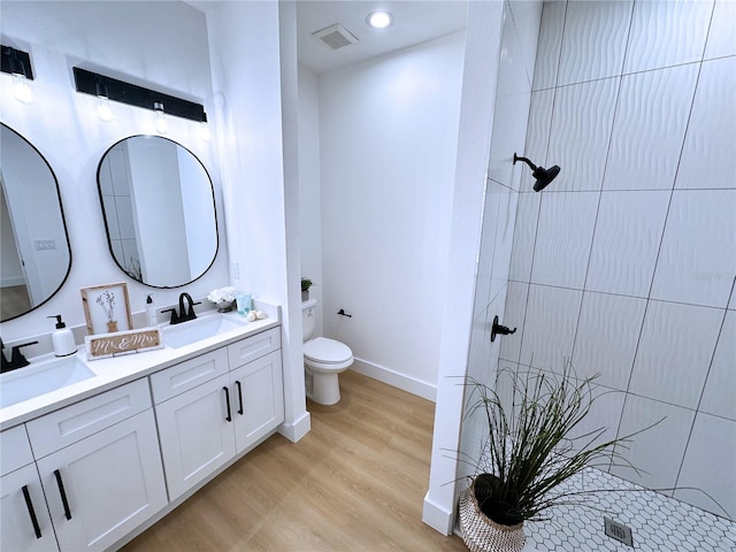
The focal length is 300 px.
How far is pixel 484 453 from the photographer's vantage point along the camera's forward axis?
1.76m

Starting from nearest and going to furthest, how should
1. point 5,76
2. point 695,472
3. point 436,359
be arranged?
1. point 5,76
2. point 695,472
3. point 436,359

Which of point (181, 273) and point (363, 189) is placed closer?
point (181, 273)

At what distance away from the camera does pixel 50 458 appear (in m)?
1.04

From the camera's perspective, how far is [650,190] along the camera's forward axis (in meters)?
1.39

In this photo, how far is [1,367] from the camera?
4.02ft

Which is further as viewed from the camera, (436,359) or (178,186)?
(436,359)

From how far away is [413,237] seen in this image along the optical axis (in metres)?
2.30

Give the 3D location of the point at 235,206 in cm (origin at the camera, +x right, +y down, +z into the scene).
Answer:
(-87, -46, 196)

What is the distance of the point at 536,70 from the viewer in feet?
5.24

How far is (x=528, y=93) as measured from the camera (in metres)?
1.56

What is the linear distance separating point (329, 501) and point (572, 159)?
85.9 inches

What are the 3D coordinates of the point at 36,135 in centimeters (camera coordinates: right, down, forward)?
(-147, -62, 132)

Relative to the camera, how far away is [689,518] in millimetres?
1472

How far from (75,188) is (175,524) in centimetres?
170

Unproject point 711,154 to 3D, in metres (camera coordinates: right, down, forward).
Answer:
(1.45, -0.51, 1.26)

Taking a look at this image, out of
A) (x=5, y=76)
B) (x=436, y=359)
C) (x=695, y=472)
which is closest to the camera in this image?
(x=5, y=76)

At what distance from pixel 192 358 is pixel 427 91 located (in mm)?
2180

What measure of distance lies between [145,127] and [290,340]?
1466 mm

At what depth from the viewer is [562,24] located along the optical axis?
1.48 meters

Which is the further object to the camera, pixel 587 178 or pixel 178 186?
pixel 178 186

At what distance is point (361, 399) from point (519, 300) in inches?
56.3

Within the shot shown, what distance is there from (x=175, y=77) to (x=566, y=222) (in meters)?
2.36
